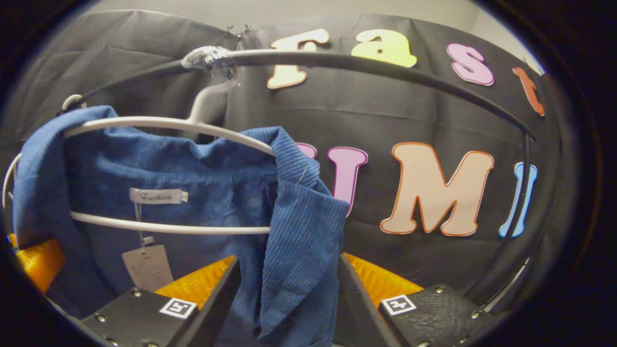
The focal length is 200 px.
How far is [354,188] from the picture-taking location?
561 mm

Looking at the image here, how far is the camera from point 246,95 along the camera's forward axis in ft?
2.394

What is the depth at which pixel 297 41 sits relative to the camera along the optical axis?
66.7 centimetres

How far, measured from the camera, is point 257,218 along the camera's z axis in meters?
0.191

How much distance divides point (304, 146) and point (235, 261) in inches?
20.63

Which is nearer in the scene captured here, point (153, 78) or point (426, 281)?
point (153, 78)

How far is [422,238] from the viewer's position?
49.7 centimetres

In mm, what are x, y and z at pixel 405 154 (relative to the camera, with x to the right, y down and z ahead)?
(267, -60, 480)

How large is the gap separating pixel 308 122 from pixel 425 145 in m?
0.374

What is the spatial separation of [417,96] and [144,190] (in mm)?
671

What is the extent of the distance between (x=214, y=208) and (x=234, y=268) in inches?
2.63

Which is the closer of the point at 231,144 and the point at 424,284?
the point at 231,144

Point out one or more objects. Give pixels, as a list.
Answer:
- white hanger (172, 228)

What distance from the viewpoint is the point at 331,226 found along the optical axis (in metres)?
0.175

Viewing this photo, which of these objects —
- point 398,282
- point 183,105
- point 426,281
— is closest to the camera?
point 398,282

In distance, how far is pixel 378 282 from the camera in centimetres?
9.4

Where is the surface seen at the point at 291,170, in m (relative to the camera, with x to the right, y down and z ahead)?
(-0.015, -0.003, 0.171)

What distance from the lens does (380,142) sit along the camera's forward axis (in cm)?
52.7
